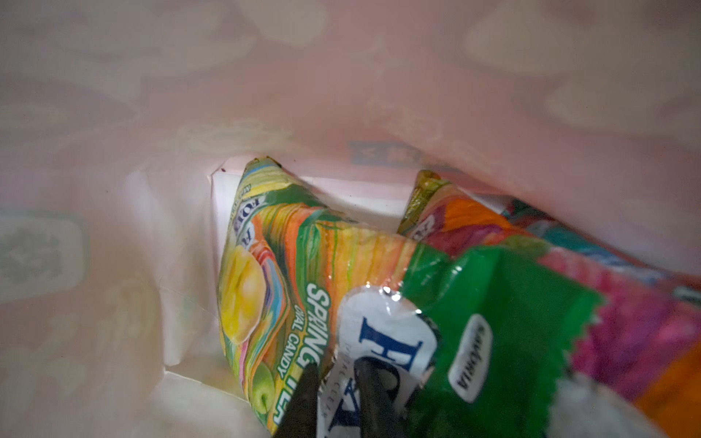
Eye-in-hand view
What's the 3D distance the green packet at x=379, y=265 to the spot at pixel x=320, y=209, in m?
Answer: 0.04 metres
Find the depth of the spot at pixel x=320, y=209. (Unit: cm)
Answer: 11 centimetres
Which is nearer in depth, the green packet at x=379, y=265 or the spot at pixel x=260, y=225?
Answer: the green packet at x=379, y=265
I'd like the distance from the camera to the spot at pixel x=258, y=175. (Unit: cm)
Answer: 12 centimetres
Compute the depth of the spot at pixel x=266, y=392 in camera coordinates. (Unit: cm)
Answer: 12 centimetres
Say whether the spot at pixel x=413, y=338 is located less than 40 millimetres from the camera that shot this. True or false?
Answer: false
